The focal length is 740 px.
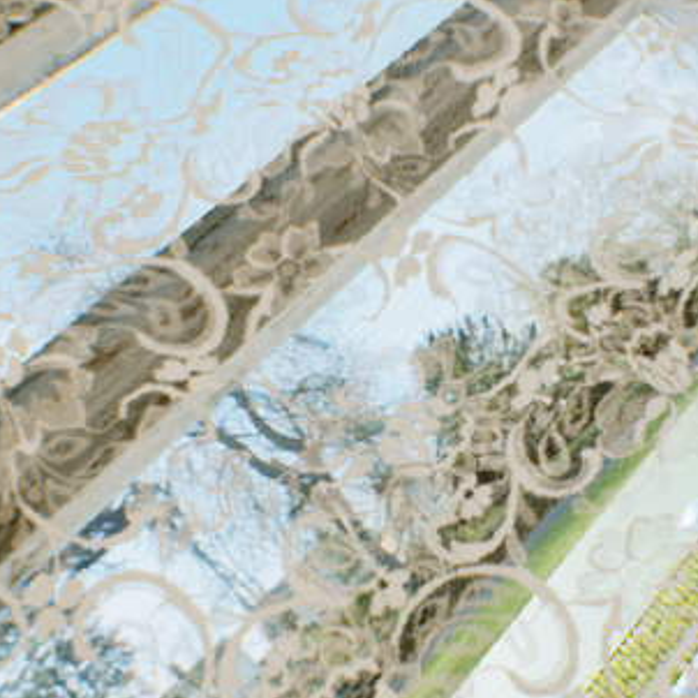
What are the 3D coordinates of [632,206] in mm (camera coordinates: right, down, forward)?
(24333, -11924, 62507)

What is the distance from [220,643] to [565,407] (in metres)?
38.1

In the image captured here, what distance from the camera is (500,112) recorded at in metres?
1.02

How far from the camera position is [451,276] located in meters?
67.3

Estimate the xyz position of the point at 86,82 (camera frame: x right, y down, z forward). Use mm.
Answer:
(-20081, -20431, 62404)

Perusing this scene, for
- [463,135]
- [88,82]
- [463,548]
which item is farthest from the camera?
[463,548]

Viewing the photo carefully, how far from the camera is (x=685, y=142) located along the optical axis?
5992 cm

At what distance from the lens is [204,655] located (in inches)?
2605

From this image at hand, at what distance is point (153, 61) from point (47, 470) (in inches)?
2658

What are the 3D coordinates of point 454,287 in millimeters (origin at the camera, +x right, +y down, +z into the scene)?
(9798, -5314, 67426)

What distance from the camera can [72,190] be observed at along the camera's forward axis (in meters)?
64.5

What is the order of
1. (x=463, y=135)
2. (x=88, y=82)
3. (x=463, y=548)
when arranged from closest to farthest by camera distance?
1. (x=463, y=135)
2. (x=88, y=82)
3. (x=463, y=548)

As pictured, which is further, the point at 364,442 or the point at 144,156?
the point at 364,442

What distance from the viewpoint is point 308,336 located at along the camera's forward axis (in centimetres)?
6934

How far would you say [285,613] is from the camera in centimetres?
6742

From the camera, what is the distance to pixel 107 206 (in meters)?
65.4

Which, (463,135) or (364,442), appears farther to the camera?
(364,442)

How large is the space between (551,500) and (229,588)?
1211 inches

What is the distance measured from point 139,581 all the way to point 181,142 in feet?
125

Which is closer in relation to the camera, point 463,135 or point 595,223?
point 463,135

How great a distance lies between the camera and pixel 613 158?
62.1 meters

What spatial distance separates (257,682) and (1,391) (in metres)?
72.1

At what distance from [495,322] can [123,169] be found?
34.3 m
